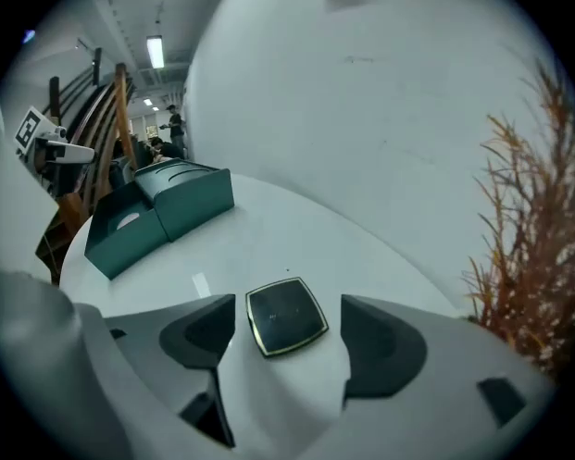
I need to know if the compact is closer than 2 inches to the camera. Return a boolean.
false

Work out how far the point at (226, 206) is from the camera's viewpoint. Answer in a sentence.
The point at (226, 206) sits about 10.6 inches away.

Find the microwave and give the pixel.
I can't spot any microwave.

